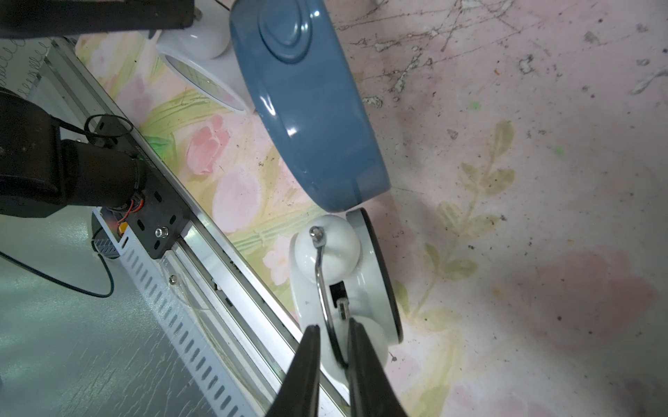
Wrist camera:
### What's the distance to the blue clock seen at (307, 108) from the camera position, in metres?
0.090 m

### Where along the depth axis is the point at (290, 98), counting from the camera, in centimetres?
8.9 cm

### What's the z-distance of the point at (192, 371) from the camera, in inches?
9.7 in

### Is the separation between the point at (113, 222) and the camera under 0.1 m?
nope

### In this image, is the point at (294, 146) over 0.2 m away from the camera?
nope

